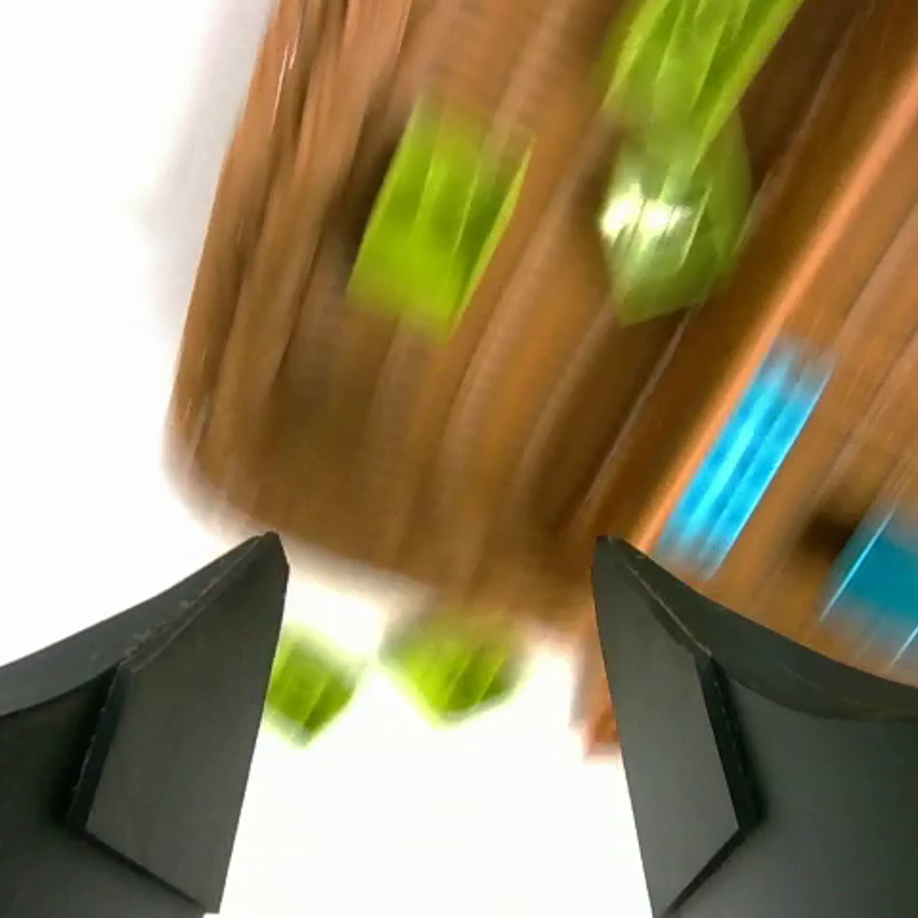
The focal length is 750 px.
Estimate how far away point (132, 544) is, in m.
0.250
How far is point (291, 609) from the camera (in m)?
0.264
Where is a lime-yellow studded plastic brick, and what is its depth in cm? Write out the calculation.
Location: (448, 196)
Opposite edges: (379, 197), (495, 247)
Apparent size = sqrt((495 - 379)**2 + (247 - 197)**2) = 126 px
Actual size ~ 3.3 cm
Distance = focal length * actual size / apparent size = 750 * 3.3 / 126 = 19.6 cm
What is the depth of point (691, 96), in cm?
19.8
